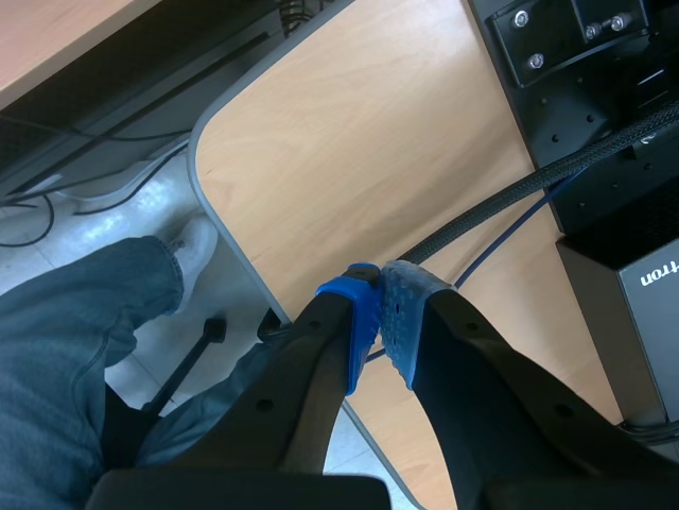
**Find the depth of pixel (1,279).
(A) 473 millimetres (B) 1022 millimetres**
(B)

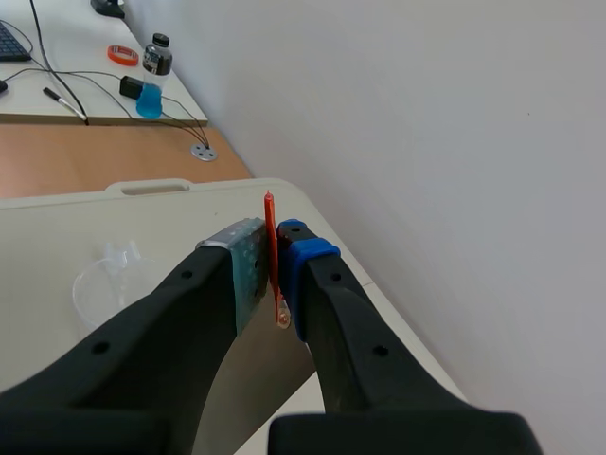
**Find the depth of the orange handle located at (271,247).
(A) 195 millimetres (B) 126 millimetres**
(B)

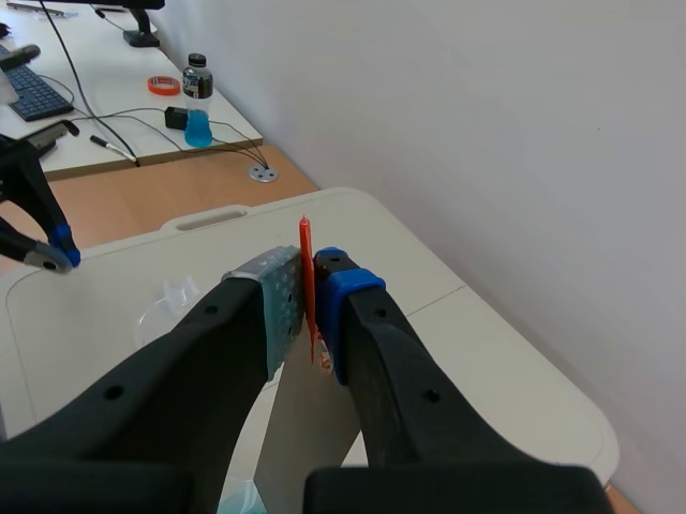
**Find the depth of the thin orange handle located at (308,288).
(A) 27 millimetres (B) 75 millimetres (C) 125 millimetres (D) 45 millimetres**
(C)

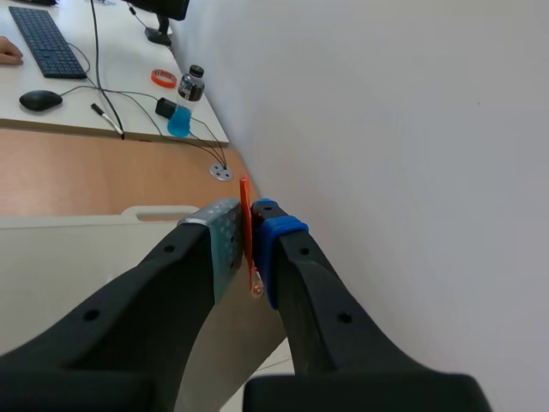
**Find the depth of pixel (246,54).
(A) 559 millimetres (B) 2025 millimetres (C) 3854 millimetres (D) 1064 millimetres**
(D)

